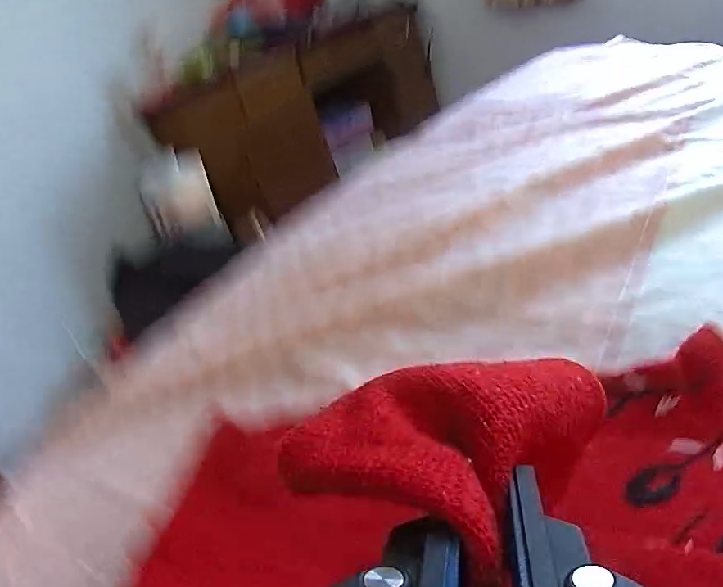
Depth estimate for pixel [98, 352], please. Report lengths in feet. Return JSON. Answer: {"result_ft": 5.5}
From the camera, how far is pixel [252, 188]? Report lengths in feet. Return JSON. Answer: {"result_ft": 5.3}
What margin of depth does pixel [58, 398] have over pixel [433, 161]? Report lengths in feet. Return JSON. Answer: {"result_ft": 3.5}
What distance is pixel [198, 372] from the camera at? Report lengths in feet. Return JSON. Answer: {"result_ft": 1.1}
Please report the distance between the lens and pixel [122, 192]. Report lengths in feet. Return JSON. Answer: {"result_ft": 5.8}
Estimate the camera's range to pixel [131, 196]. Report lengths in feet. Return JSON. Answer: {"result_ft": 5.9}
